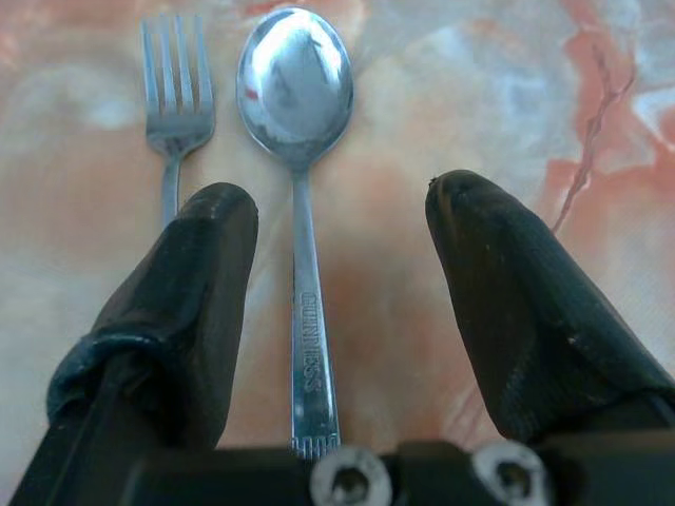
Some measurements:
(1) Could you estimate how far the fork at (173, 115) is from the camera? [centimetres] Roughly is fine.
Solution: 15 cm
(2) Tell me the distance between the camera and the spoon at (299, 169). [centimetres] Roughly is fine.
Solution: 14 cm
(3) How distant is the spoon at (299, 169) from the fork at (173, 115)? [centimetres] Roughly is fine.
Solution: 5 cm
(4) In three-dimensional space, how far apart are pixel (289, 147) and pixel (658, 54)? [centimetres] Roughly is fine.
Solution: 16 cm
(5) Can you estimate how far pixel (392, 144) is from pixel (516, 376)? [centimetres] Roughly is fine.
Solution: 11 cm
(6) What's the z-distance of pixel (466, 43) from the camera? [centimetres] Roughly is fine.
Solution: 18 cm
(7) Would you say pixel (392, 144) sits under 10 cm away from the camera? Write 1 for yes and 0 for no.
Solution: 0
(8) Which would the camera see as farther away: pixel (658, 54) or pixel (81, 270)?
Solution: pixel (658, 54)
